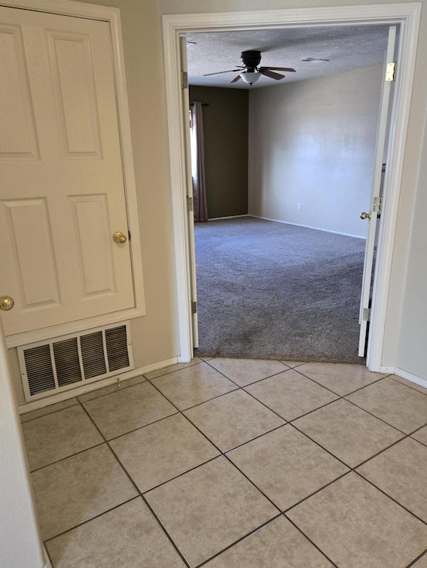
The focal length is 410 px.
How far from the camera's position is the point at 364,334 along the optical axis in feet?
8.91

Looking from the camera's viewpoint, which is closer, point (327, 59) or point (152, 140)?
point (152, 140)

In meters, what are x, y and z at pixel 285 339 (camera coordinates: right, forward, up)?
(0.54, 3.08, -0.42)

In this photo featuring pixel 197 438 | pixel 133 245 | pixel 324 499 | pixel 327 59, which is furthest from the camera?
pixel 327 59

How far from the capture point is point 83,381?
249 centimetres

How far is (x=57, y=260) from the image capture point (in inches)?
86.8

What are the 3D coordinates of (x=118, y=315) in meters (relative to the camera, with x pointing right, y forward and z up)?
(-0.57, 2.49, -0.19)

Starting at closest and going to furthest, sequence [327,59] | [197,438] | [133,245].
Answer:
[197,438] < [133,245] < [327,59]

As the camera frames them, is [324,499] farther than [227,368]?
No

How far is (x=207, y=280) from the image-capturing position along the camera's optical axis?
4456mm

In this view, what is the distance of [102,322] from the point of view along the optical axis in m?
2.43

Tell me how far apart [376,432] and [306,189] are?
5.90 meters

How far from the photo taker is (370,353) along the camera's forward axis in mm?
2643

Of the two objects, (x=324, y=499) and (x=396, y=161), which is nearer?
(x=324, y=499)

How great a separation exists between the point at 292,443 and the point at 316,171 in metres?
5.92

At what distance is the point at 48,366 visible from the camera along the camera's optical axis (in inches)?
91.9

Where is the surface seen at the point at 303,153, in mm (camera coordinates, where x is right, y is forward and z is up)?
(1590, 7238, 2323)

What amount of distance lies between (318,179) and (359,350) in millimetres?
4912

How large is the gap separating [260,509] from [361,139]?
584 cm

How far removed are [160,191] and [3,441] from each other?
1640 mm

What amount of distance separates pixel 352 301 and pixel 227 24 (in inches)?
99.9

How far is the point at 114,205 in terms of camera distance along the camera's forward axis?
2314 millimetres

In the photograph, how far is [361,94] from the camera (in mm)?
6016
